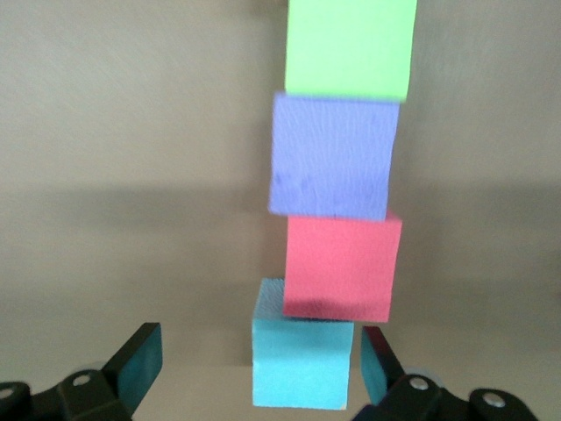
> The pink block at (339, 259) width?
Approximately 5.6 cm.
